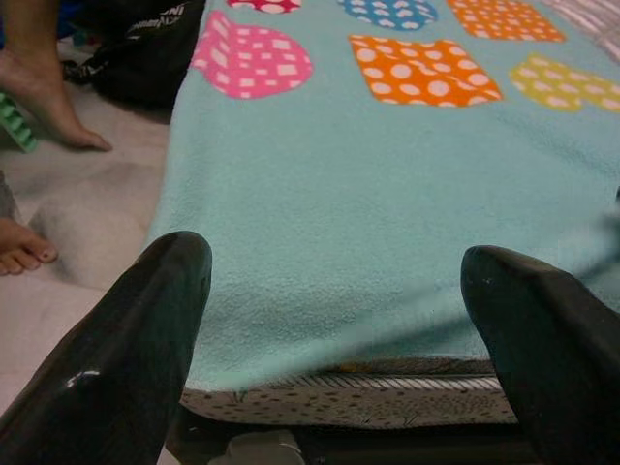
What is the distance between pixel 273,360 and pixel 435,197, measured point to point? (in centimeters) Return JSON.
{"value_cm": 15.0}
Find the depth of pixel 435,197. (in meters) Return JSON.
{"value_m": 0.266}
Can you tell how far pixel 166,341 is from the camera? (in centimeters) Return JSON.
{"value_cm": 7.2}
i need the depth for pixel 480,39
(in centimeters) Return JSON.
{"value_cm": 46.6}
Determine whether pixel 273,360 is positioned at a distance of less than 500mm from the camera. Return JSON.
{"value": true}
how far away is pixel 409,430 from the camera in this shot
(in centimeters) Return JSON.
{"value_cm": 38.4}
